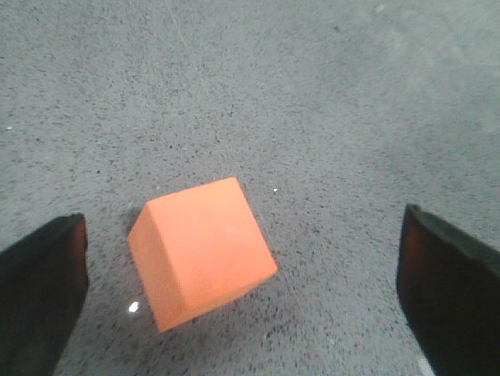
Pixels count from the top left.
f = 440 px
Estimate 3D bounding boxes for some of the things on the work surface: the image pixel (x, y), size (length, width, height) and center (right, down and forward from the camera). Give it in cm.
- orange cube: [196, 251], [6.3, 5.9, 6.2], [-3.3, 4.2, 27.1] cm

